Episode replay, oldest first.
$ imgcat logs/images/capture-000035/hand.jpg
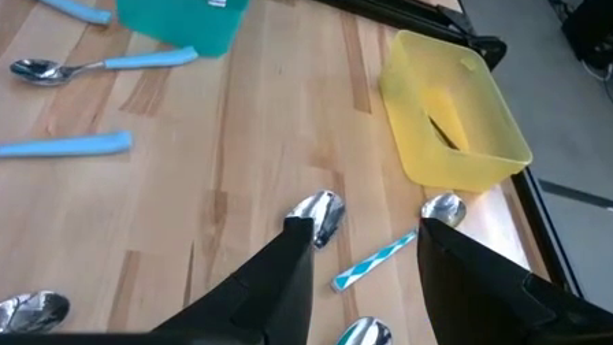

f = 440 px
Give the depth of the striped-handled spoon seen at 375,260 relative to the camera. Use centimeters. roughly 37 centimetres
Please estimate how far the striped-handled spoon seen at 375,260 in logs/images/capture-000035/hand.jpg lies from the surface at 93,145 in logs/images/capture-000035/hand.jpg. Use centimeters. roughly 24 centimetres
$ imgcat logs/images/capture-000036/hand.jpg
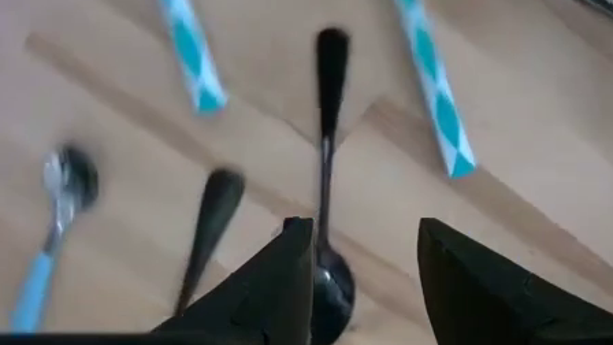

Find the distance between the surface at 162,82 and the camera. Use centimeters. roughly 23 centimetres
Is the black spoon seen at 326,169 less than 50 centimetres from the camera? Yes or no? yes
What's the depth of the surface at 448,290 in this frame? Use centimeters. roughly 9 centimetres
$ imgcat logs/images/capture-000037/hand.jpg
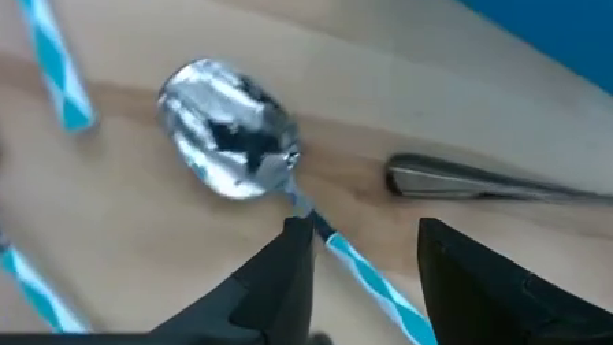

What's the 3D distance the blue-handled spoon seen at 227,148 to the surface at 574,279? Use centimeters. roughly 16 centimetres
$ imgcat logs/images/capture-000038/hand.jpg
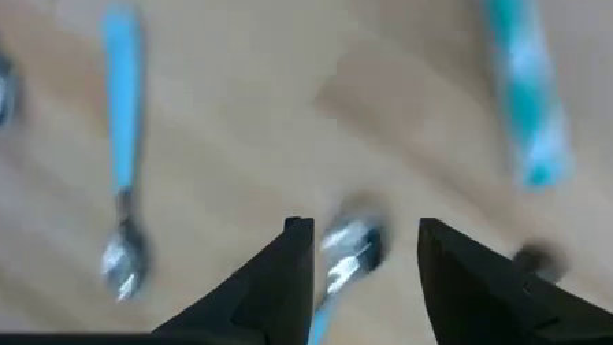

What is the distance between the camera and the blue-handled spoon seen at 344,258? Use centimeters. roughly 21 centimetres
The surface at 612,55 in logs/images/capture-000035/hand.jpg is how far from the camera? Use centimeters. roughly 303 centimetres
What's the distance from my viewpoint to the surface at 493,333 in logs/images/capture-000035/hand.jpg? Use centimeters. roughly 7 centimetres
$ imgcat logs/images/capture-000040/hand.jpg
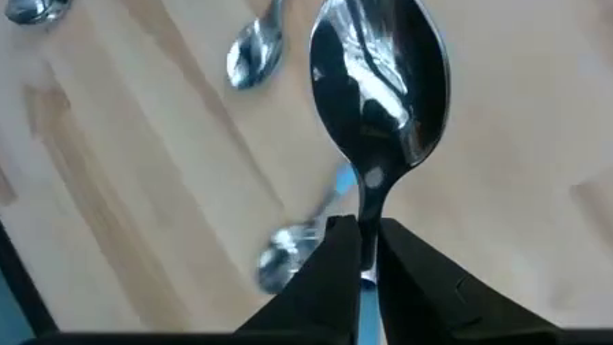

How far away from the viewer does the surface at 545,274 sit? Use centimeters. roughly 21 centimetres
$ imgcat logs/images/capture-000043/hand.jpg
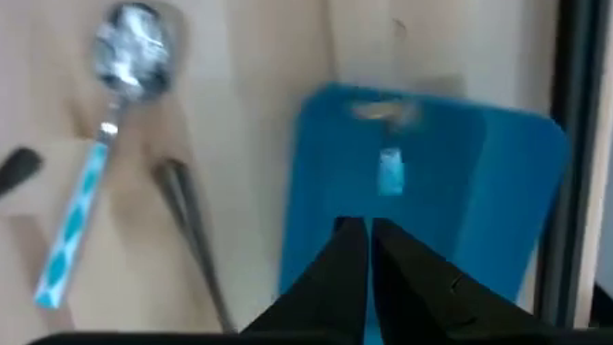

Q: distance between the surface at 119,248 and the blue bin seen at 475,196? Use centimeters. roughly 23 centimetres
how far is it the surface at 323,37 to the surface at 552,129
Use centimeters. roughly 13 centimetres
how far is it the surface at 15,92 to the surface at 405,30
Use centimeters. roughly 22 centimetres
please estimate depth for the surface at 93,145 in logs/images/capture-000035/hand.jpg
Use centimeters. roughly 35 centimetres
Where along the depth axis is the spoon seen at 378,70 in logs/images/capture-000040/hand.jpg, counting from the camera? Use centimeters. roughly 10 centimetres
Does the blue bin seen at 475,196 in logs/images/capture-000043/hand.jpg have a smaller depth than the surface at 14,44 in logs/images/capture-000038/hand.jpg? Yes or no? no
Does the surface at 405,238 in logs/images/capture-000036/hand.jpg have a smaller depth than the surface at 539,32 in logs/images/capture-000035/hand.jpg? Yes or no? yes
